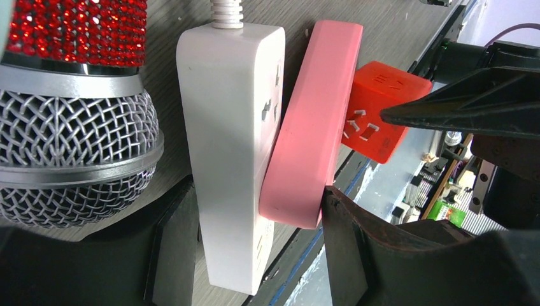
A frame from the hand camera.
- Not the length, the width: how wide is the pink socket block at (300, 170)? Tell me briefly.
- About 3 cm, judging by the image.
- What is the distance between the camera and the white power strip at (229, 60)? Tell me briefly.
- About 10 cm from the camera.
